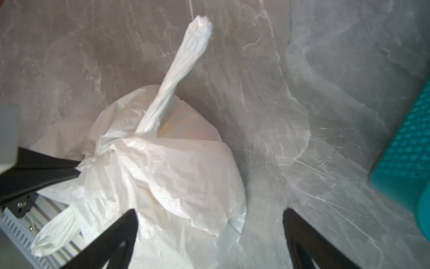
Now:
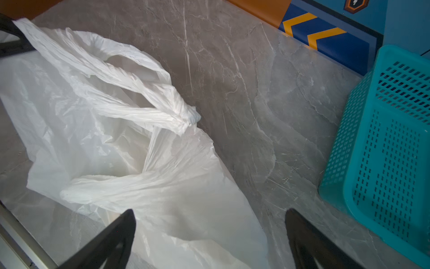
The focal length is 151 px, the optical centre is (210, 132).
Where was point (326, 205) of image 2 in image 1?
[378, 194]
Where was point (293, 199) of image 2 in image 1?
[329, 185]
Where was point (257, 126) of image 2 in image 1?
[287, 92]
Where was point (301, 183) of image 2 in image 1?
[345, 166]
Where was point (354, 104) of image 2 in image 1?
out of view
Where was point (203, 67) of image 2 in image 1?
[212, 11]
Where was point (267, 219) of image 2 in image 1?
[292, 206]
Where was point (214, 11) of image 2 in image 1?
out of view
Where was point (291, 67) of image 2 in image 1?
out of view
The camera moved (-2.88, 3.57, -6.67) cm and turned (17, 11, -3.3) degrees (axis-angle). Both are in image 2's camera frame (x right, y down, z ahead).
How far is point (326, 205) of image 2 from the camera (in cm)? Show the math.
Match in image 1: (378, 194)
Lens distortion: small, but non-square pixels can throw off triangulation
Depth by eye ≈ 30.5 cm
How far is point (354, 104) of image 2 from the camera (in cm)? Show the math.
Match in image 1: out of view, so can't triangulate
Depth by eye ≈ 32.8 cm
